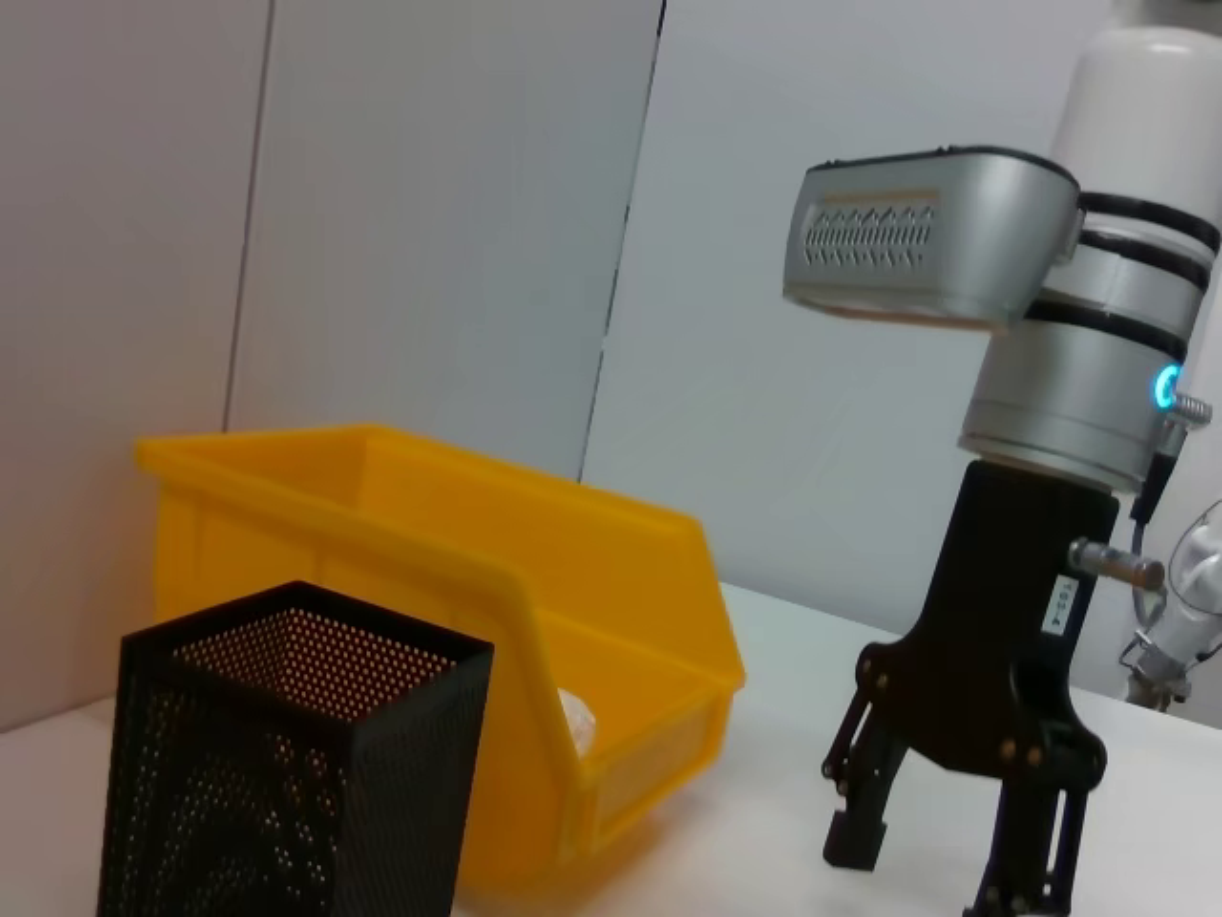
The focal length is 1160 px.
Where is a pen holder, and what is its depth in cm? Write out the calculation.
Location: (289, 784)
Edges: (113, 742), (472, 774)
Span in pixels = sqrt((472 - 113)^2 + (774 - 742)^2) = 360 px
Actual span ≈ 9.5 cm
Distance = focal length * actual span / span in pixels = 1160 * 9.5 / 360 = 30.6 cm
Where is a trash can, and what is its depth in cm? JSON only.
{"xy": [442, 575], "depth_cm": 38.9}
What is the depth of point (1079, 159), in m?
0.34
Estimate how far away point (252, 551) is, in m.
0.43
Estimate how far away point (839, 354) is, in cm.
82.2
